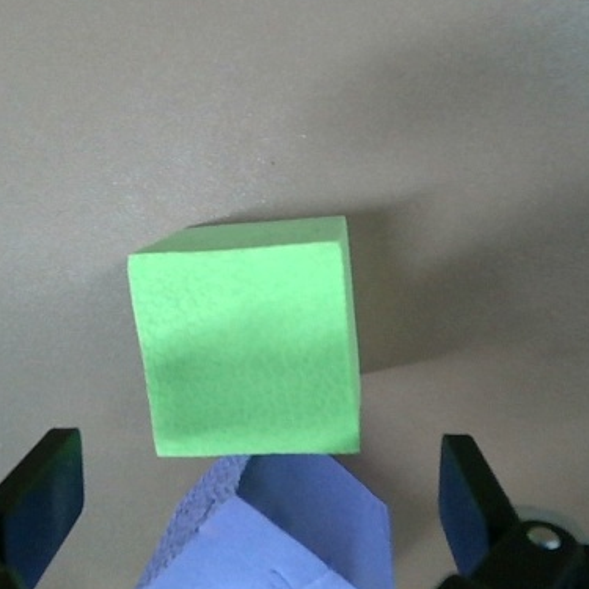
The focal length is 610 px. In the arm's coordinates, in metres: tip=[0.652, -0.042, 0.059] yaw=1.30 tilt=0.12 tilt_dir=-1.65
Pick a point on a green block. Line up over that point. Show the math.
Green block: pixel (244, 307)
Where the gripper would land: (267, 450)
Gap right in the picture: about -0.005 m
Gap up in the picture: about 0.042 m
Picture right, in the arm's axes = (cos(yaw), sin(yaw)) = (cos(1.30), sin(1.30)) = (0.267, 0.964)
Picture up, in the arm's axes = (-sin(yaw), cos(yaw)) = (-0.964, 0.267)
Move = gap right * picture right + gap up * picture up = -0.005 * (0.267, 0.964) + 0.042 * (-0.964, 0.267) = (-0.042, 0.006) m
Target = tip + move = (0.652, -0.042) + (-0.042, 0.006) = (0.610, -0.036) m
Distance to move = sqrt((-0.042)^2 + 0.006^2) = 0.042 m
Already lined up (within 0.02 m)? 0.042 >= 0.02, so no
